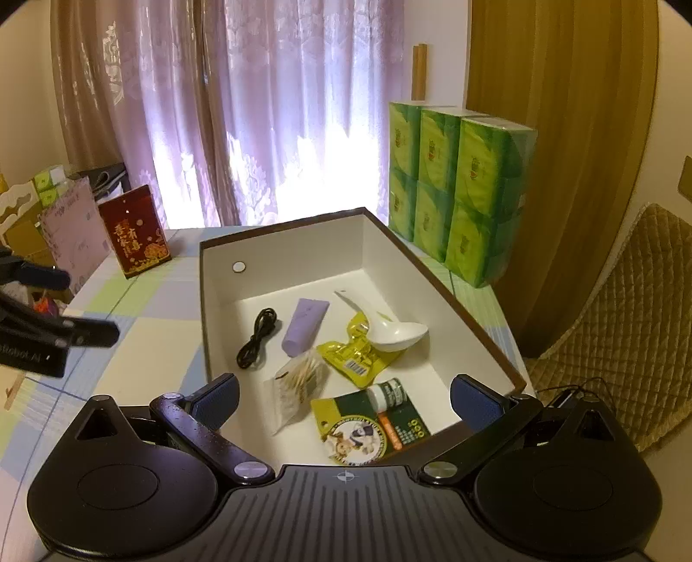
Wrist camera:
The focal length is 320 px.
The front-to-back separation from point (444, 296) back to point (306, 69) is 77.2 centimeters.
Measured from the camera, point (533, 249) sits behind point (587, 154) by 17.4 centimeters.
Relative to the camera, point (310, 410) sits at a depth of 34.7 centimeters.
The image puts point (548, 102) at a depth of 45.0 centimeters.
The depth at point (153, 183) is 137.4 centimeters.
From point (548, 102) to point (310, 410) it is 67.5 centimeters.
